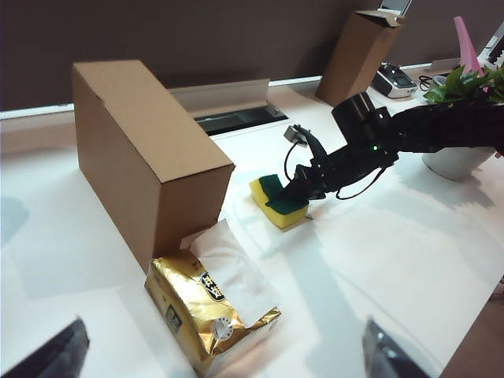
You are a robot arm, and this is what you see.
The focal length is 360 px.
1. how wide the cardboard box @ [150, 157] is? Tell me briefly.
Somewhere near 10.2 inches.
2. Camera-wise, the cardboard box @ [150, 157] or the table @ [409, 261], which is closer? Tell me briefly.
The cardboard box, I think.
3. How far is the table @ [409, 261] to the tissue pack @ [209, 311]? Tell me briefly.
Around 16.2 inches.
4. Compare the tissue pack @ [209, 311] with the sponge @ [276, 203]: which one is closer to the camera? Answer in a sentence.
It's the tissue pack.
